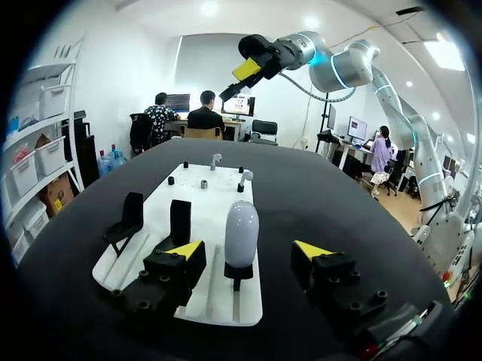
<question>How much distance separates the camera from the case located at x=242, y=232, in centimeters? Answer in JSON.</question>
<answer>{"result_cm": 9.9}</answer>
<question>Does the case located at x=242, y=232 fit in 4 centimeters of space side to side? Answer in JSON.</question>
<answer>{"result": true}</answer>
